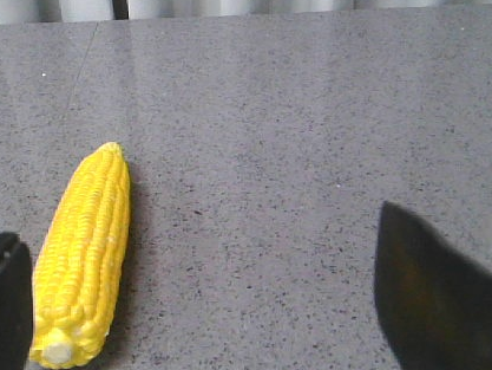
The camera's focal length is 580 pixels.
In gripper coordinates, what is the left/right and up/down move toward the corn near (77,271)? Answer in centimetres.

Left: 6.5 centimetres and down: 11.3 centimetres.

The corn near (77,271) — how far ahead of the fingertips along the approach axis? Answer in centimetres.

15.5 centimetres.

